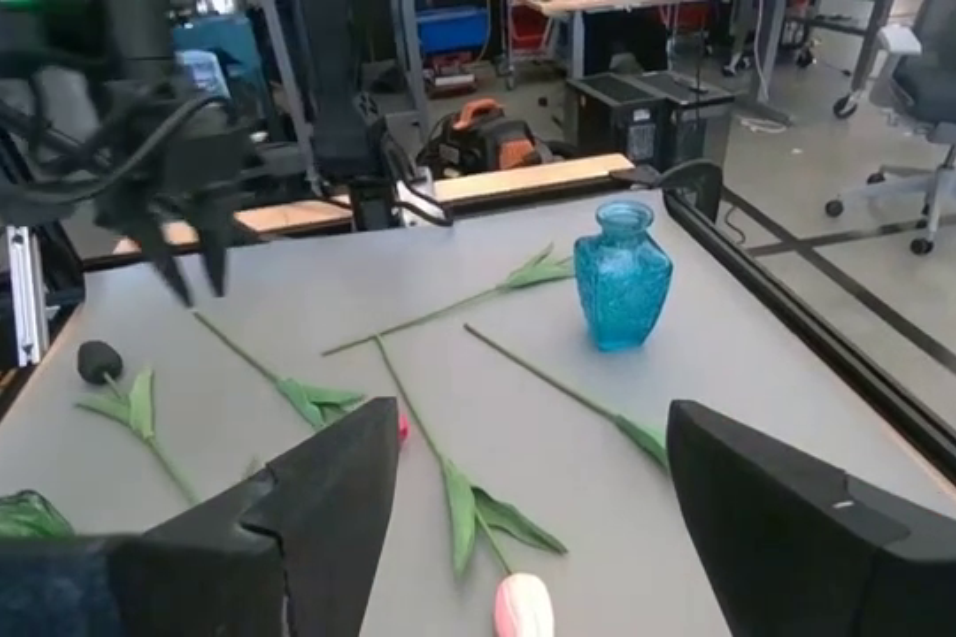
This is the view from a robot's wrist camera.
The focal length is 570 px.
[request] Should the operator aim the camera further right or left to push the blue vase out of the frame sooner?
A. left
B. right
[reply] A
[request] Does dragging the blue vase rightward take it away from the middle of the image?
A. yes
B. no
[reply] A
